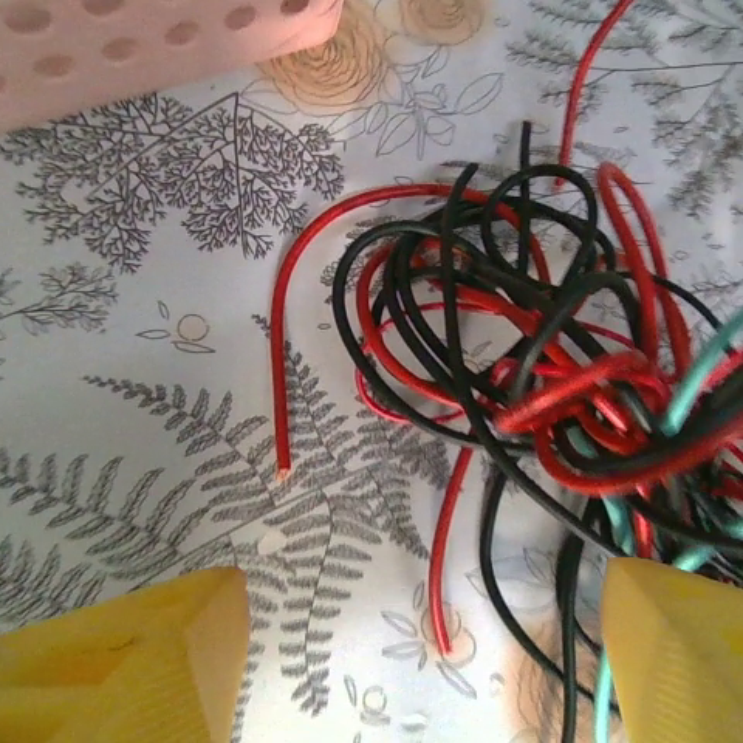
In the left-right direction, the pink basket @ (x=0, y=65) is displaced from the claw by 3.6 inches to the left.
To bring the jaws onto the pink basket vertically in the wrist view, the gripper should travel 3.0 inches up.
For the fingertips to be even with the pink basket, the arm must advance 3.0 inches.
